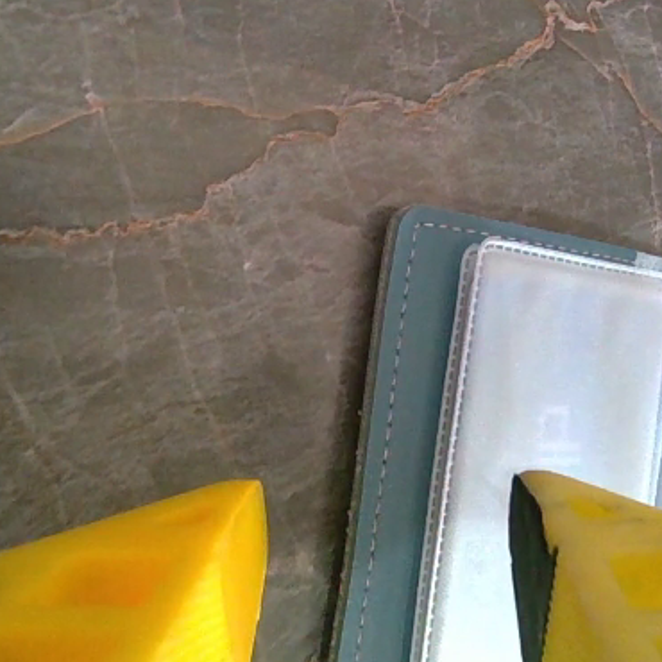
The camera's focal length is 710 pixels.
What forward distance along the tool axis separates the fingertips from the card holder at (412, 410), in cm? 2.4cm.
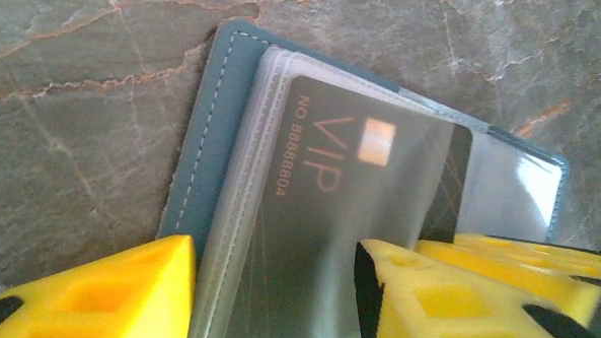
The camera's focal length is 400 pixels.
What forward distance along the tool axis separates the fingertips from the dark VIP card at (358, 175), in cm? 1.9cm.
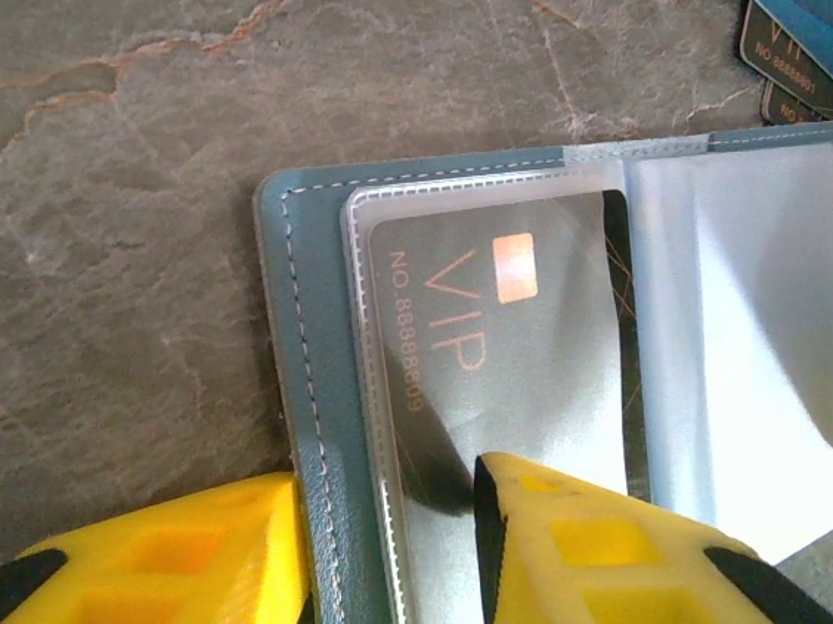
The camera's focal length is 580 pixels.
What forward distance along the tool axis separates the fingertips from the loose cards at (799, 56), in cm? 8.5cm.
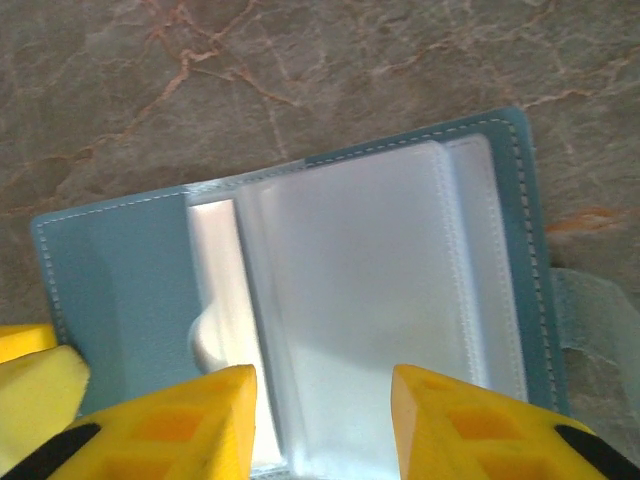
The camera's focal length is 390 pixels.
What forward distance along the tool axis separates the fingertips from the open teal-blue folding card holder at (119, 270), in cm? 4.3cm.
